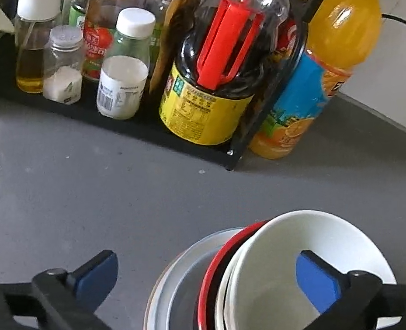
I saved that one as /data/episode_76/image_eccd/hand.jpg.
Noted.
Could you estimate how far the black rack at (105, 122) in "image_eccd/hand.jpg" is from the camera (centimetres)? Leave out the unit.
37.1
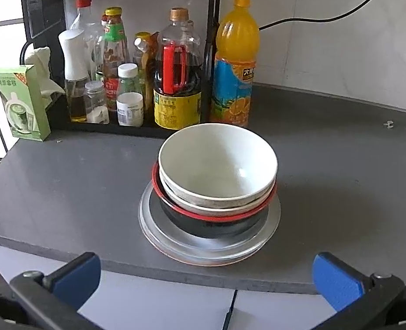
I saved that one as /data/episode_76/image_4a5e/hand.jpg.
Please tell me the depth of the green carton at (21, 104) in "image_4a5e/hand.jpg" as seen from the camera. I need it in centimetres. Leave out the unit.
58.6
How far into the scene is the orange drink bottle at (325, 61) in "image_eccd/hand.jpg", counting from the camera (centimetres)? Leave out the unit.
31.5
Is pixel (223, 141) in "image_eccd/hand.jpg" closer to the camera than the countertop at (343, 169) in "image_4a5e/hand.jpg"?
yes
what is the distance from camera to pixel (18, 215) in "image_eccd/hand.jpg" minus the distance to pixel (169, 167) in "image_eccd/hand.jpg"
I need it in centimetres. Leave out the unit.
-9.7
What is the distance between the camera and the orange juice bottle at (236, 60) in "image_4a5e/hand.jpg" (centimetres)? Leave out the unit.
57.5
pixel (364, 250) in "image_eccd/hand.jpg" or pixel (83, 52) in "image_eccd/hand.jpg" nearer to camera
pixel (364, 250) in "image_eccd/hand.jpg"
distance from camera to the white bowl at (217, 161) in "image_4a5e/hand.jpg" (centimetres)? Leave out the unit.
47.4
